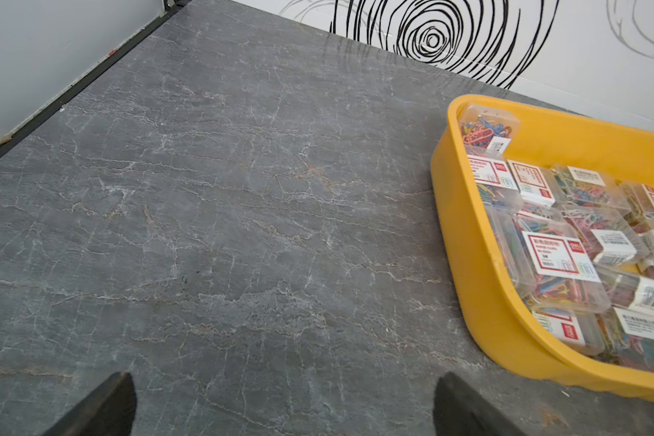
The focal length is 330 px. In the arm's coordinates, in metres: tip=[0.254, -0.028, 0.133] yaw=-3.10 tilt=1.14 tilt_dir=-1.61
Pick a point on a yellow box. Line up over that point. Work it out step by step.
Yellow box: pixel (554, 127)
Spot straight below the gripper: (246, 429)
Error right in the picture ≈ 0.299 m
Error up in the picture ≈ 0.247 m
Picture right, in the arm's axes = (cos(yaw), sin(yaw)) = (cos(-3.10), sin(-3.10)) = (-0.999, -0.042)
Picture up, in the arm's axes = (-sin(yaw), cos(yaw)) = (0.042, -0.999)
Move = error right × picture right + error up × picture up = 0.299 × (-0.999, -0.042) + 0.247 × (0.042, -0.999) = (-0.288, -0.259) m
New position = tip + move = (0.254, -0.028) + (-0.288, -0.259) = (-0.034, -0.287) m
Distance to move = √((-0.288)² + (-0.259)²) = 0.387 m
Lined up to begin with (within 0.02 m)? 0.387 ≥ 0.02, so no
